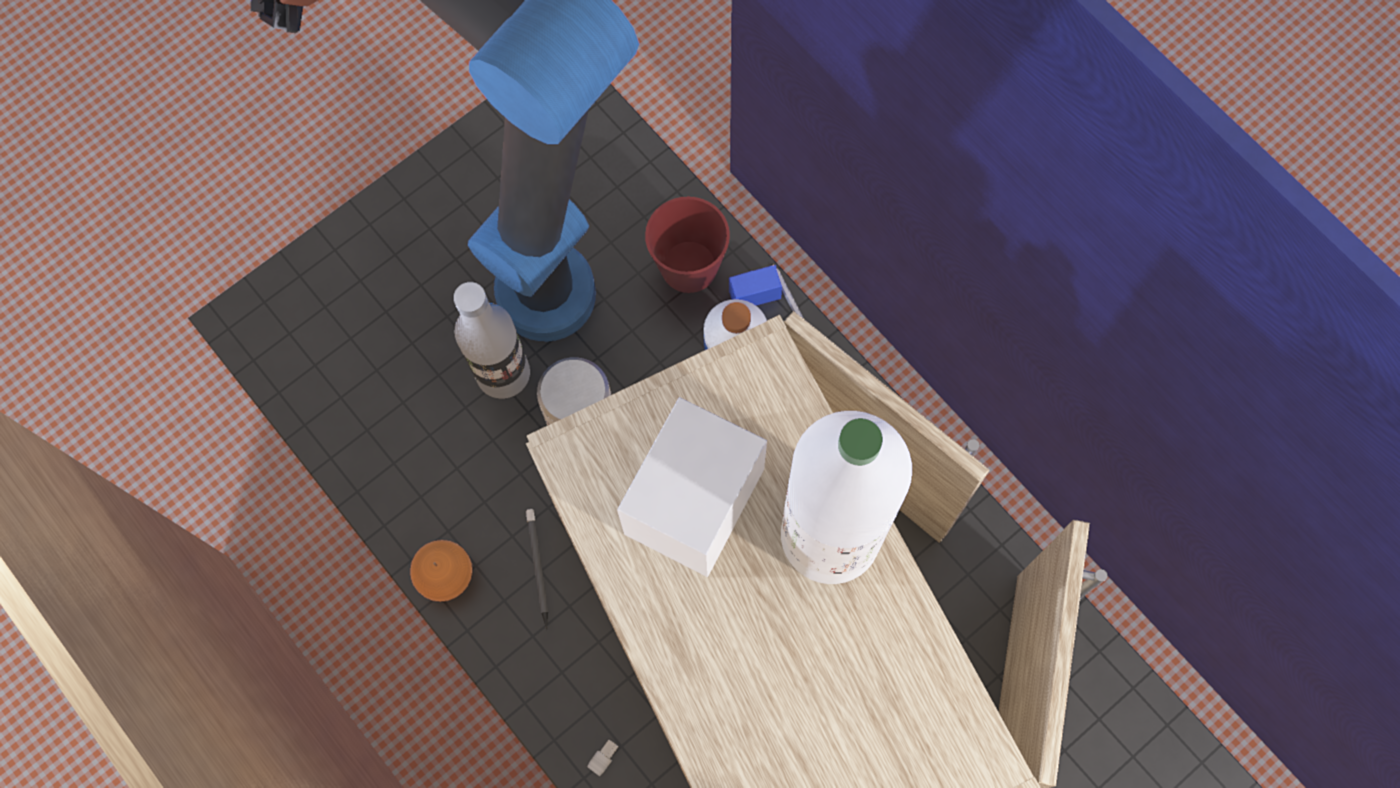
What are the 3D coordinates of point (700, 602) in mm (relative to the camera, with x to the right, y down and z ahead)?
(0, 182, 1323)

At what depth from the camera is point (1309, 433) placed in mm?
1544

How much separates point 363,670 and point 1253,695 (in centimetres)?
130.8

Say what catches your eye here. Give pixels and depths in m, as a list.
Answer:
- cup (687, 242): 1.713 m
- block (756, 286): 1.658 m

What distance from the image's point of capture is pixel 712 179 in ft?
8.34

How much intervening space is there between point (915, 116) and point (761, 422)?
0.60 metres

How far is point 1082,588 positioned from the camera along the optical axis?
4.741 feet

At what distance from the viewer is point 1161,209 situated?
4.899 ft

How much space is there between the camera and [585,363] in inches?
61.39

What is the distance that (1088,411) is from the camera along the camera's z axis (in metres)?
1.97

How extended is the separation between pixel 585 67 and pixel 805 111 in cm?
106.8

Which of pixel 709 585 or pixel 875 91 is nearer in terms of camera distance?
pixel 709 585

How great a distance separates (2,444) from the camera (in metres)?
1.50

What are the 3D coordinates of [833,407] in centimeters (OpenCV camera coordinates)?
(13.2, 1.3, 150.0)

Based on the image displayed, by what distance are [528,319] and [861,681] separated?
583 millimetres

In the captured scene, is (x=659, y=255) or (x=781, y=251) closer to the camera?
(x=659, y=255)

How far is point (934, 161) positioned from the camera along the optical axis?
185.3 cm

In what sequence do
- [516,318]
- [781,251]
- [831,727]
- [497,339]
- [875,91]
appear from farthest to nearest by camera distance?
[781,251] > [875,91] > [516,318] > [497,339] > [831,727]
